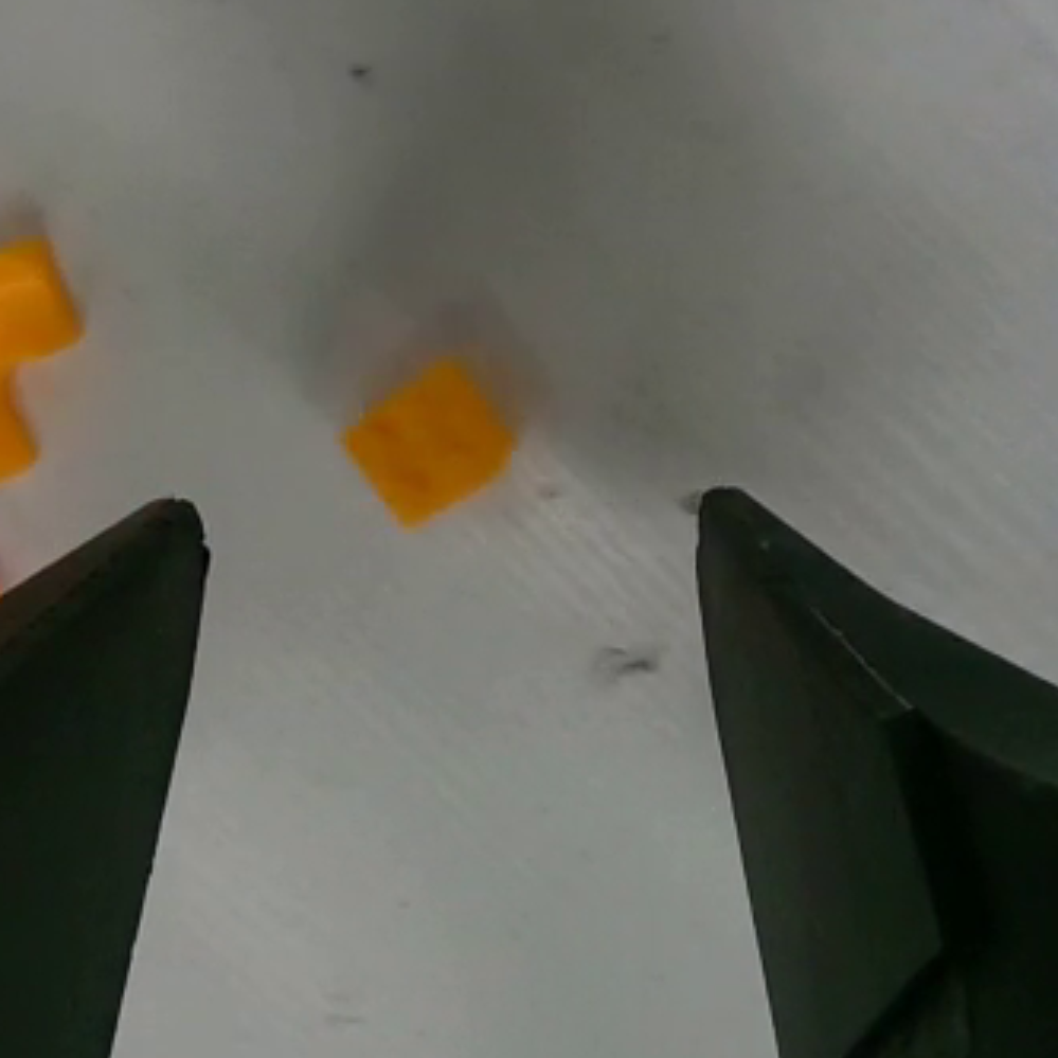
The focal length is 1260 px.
the small orange block how wide
In cm, please. Leave out the unit. 2
What depth would a depth sensor at the camera report for the small orange block? In cm, please. Leave out the unit. 16
